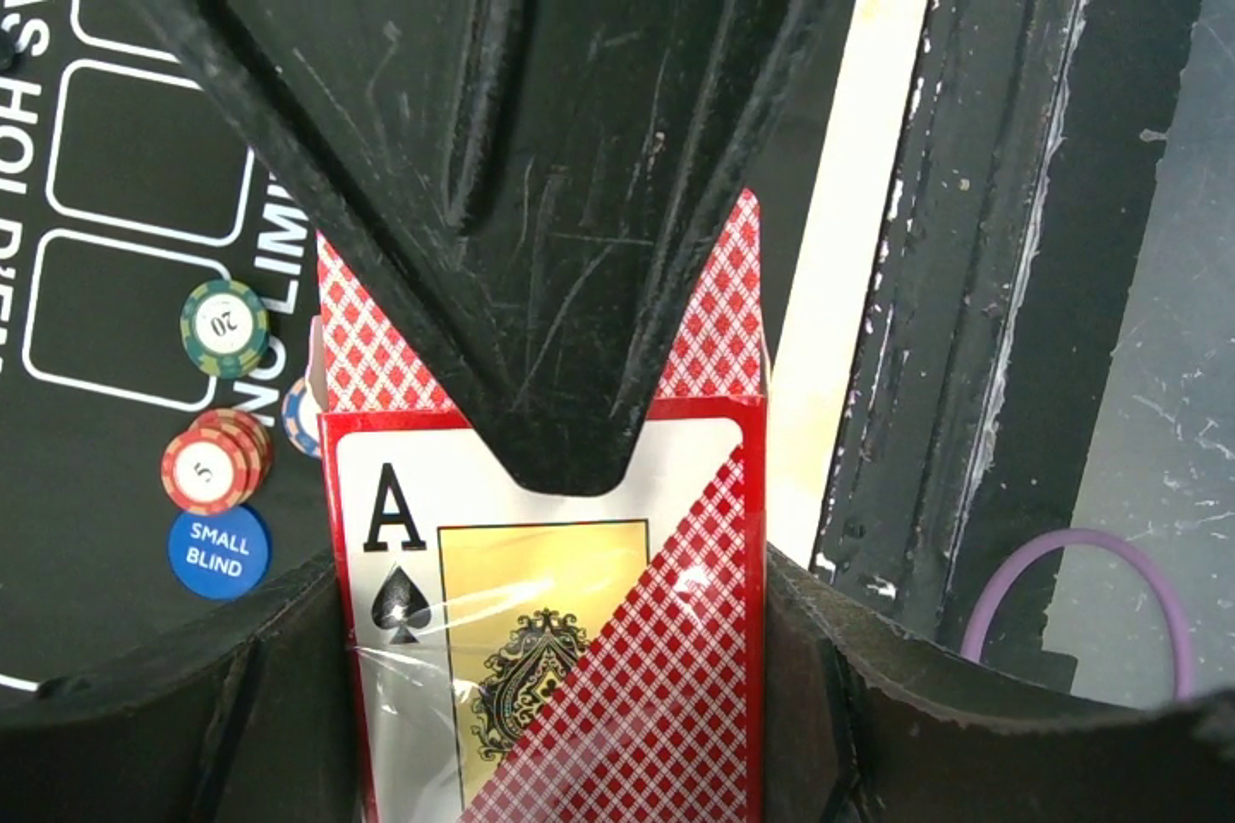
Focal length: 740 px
Input: From what you can see, is the green chip at (x=222, y=318) too wide to fit between fingers opened to 2 cm? (yes/no)
Output: Yes.
Input: Direction in the image for moving the blue button at (x=216, y=544) to the green chip at (x=222, y=318)? Answer up or down.
Output: Up.
Input: Left or right: in which direction does the blue button at (x=216, y=544) need to move to be horizontally centred, with the camera kept still?
Output: Right.
Input: Which way sideways should the green chip at (x=222, y=318) move so that it sits halfway across the photo horizontally?
Output: Right.
